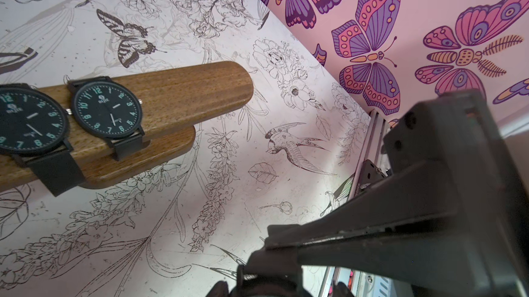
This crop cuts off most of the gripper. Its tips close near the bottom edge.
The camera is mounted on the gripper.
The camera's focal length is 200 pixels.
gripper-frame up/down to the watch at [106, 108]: Up 2.5 inches
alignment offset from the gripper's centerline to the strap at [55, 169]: Left 5.9 inches, then up 1.2 inches
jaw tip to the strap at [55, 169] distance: 6.5 inches
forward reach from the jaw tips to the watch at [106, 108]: 3.7 inches
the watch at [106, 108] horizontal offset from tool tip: Left 5.1 inches
